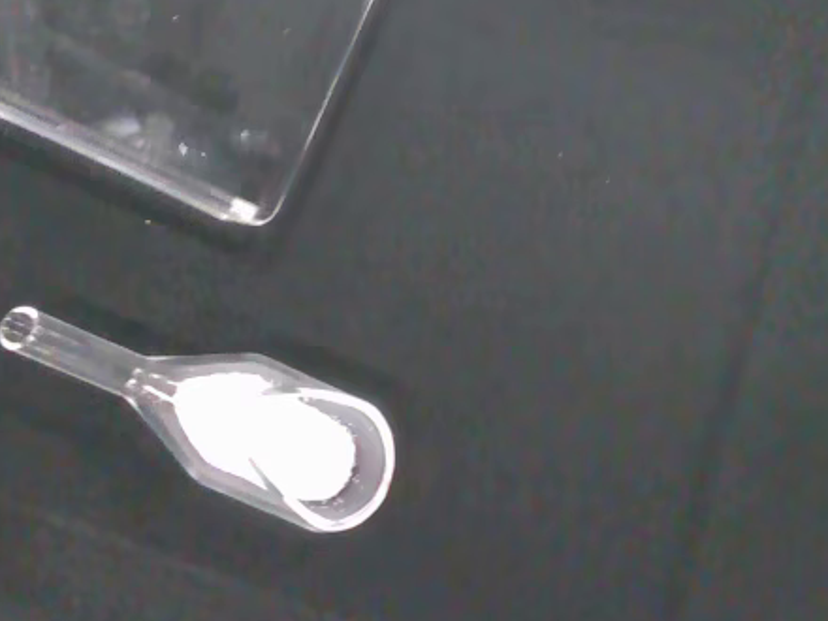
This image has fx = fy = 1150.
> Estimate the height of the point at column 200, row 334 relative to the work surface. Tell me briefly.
It's 0.0 in up.
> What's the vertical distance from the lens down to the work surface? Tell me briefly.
The camera is at 12.4 in.
